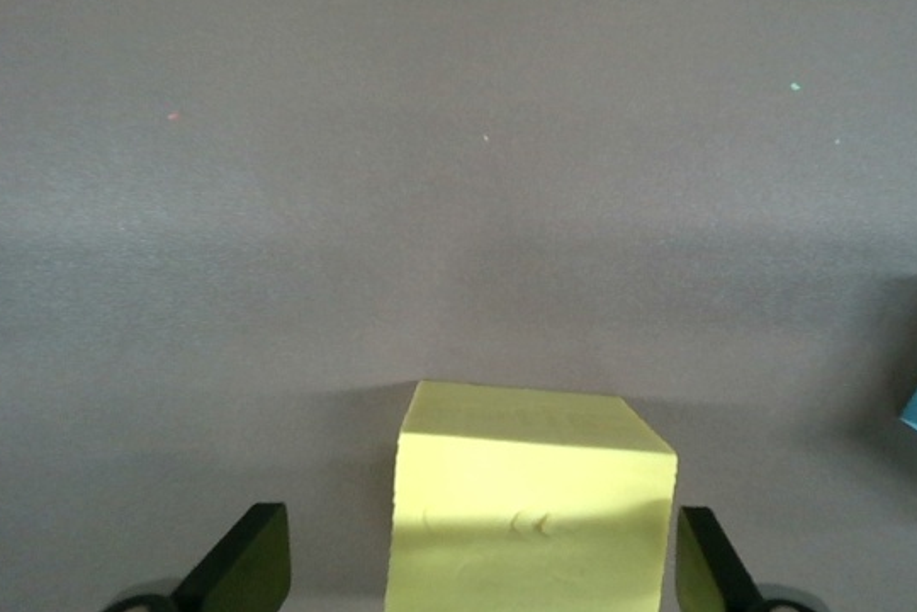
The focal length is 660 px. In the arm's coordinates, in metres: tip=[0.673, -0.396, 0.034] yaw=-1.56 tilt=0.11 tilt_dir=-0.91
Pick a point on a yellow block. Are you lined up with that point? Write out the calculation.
Yellow block: pixel (535, 495)
Spot straight below the gripper: (481, 543)
Gap right in the image ≈ 0.011 m
Gap up in the image ≈ 0.020 m
Image right, in the arm's axes = (cos(yaw), sin(yaw)) = (cos(-1.56), sin(-1.56)) = (0.011, -1.000)
Image up, in the arm's axes = (-sin(yaw), cos(yaw)) = (1.000, 0.011)
Move = gap right × image right + gap up × image up = 0.011 × (0.011, -1.000) + 0.020 × (1.000, 0.011) = (0.020, -0.011) m
Target = tip + move = (0.673, -0.396) + (0.020, -0.011) = (0.693, -0.407) m
Distance to move = √(0.020² + (-0.011)²) = 0.023 m
Lined up (within 0.02 m)? 0.023 ≥ 0.02, so no
